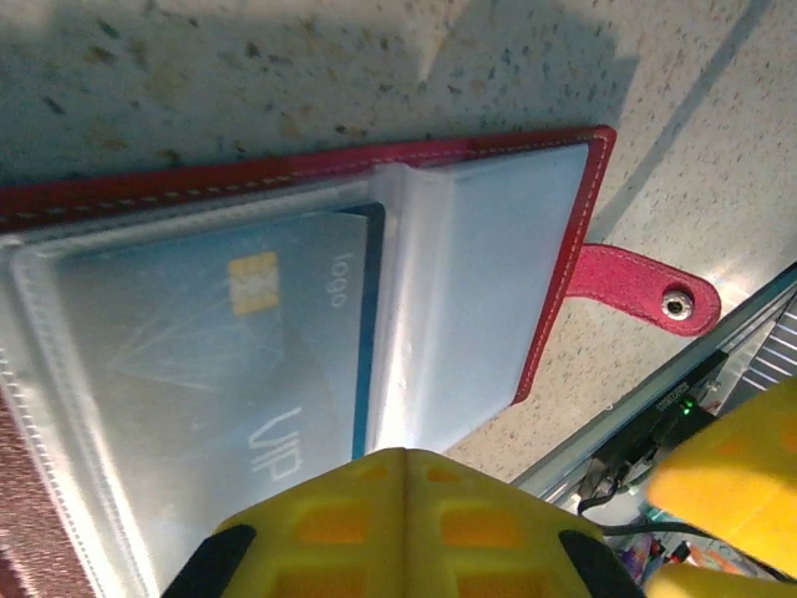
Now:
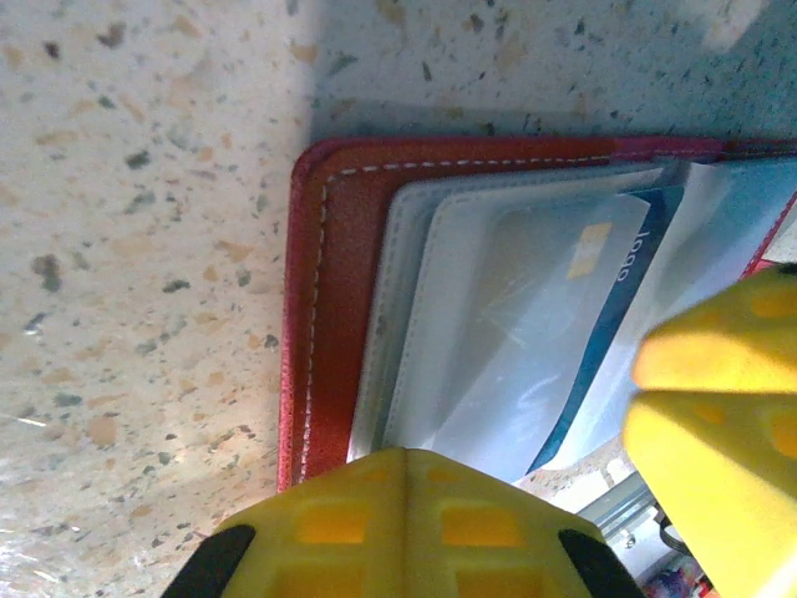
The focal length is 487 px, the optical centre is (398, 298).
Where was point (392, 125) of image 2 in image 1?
[32, 161]
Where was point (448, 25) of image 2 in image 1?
[64, 60]
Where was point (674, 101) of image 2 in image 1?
[417, 111]
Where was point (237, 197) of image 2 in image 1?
out of view
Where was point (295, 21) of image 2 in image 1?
out of view
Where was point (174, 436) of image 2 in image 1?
out of view
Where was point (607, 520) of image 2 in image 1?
hidden
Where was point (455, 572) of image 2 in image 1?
on the gripper
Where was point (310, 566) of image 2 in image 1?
on the gripper
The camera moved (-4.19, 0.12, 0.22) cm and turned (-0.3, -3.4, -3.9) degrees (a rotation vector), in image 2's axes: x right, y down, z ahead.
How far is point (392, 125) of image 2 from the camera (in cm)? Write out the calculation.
Match in image 1: (32, 161)
Lens distortion: small
Corrected for the turn = (32, 161) rotated by (0.3, 3.4, 3.9) degrees = (84, 141)
Disparity in x = 84 - 392 = -308 px
Pixels from centre = 84 - 398 = -314 px
Depth = (focal length × move right - pixels from centre × move ahead) / disparity = (487 × (-4.19) - (-314) × 0.22) / (-308) = (-2040.53 - (-69.08)) / (-308) = -1971.45 / (-308) = 6.4 cm
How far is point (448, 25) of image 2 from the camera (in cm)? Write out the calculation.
Match in image 1: (64, 60)
Lens distortion: small
Corrected for the turn = (64, 60) rotated by (0.3, 3.4, 3.9) degrees = (120, 45)
Disparity in x = 120 - 448 = -328 px
Pixels from centre = 120 - 398 = -278 px
Depth = (focal length × move right - pixels from centre × move ahead) / disparity = (487 × (-4.19) - (-278) × 0.22) / (-328) = (-2040.53 - (-61.16)) / (-328) = -1979.37 / (-328) = 6.0 cm
